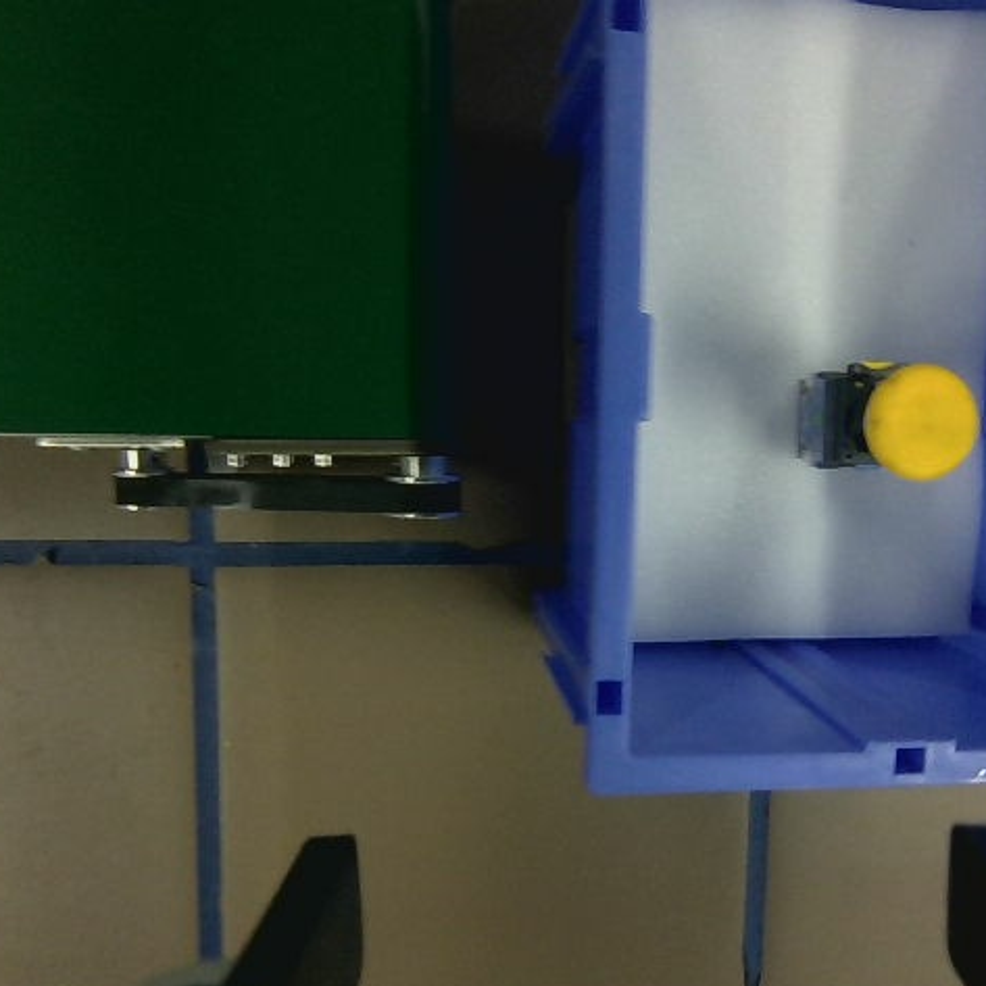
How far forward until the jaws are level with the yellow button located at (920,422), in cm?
roughly 16.5 centimetres
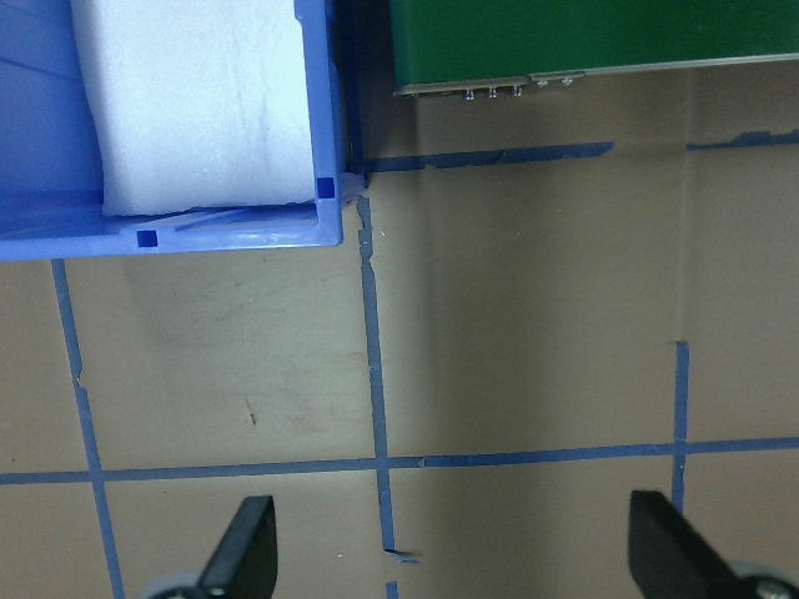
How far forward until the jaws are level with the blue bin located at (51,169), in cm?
roughly 21.3 centimetres
